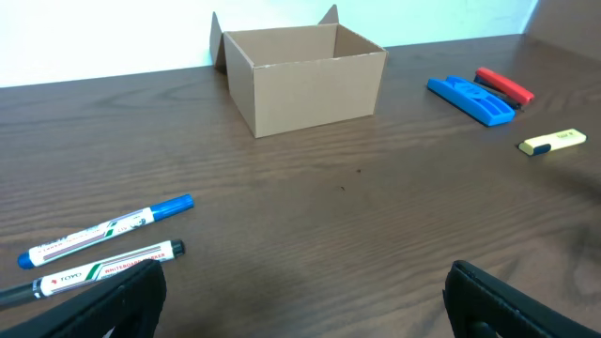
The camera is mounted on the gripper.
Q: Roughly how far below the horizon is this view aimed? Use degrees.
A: 40 degrees
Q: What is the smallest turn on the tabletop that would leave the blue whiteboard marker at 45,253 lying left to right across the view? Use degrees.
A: 33 degrees
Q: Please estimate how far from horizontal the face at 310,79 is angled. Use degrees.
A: 87 degrees
